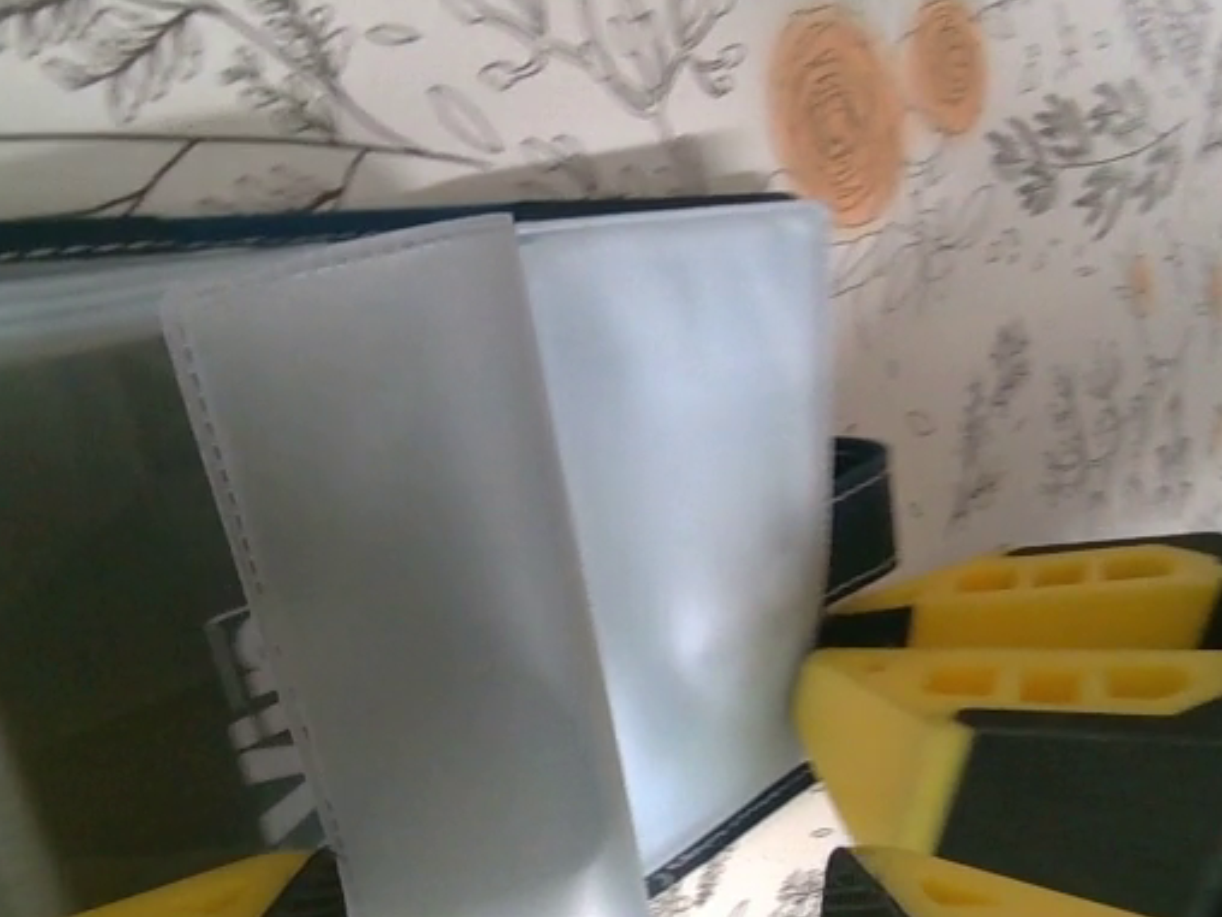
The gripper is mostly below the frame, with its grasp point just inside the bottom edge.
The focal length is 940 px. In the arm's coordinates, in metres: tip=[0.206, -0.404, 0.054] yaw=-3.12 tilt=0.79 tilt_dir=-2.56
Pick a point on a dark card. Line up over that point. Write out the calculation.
Dark card: at (56, 622)
Spot straight below the gripper: (495, 848)
Offset right in the image ~ -0.040 m
Offset up in the image ~ 0.029 m
Image right, in the arm's axes = (cos(yaw), sin(yaw)) = (cos(-3.12), sin(-3.12)) = (-1.000, -0.022)
Image up, in the arm's axes = (-sin(yaw), cos(yaw)) = (0.022, -1.000)
Move = offset right * image right + offset up * image up = -0.040 * (-1.000, -0.022) + 0.029 * (0.022, -1.000) = (0.041, -0.028) m
Target = tip + move = (0.206, -0.404) + (0.041, -0.028) = (0.247, -0.432) m
Length of the move = sqrt(0.041**2 + (-0.028)**2) = 0.050 m
Lined up to begin with (within 0.02 m)? 0.050 >= 0.02, so no
